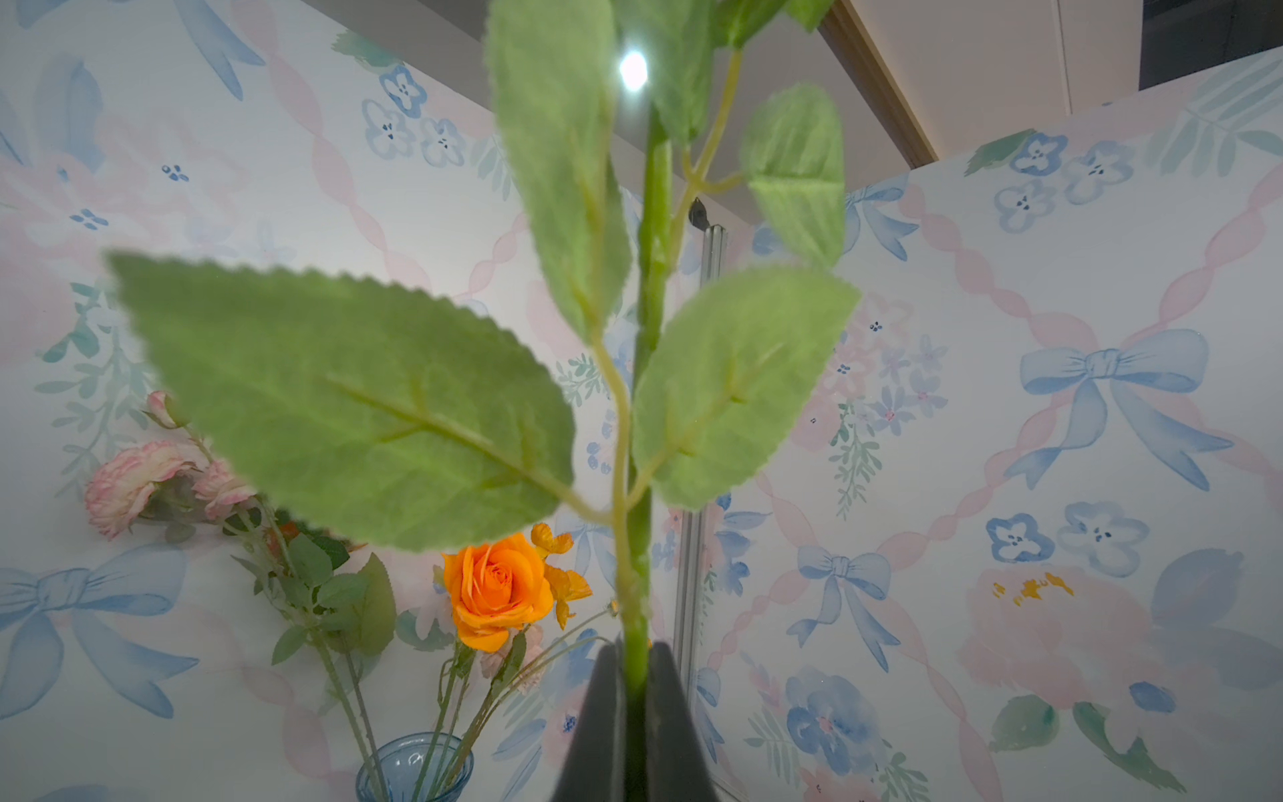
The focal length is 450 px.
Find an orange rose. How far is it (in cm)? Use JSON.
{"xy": [496, 590], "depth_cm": 29.7}
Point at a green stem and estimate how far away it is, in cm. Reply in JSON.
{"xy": [639, 555], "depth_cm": 9.7}
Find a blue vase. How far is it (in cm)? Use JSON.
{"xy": [409, 770], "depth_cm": 43.1}
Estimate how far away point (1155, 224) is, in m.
0.480
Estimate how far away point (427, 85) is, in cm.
56.8
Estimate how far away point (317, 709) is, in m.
0.499
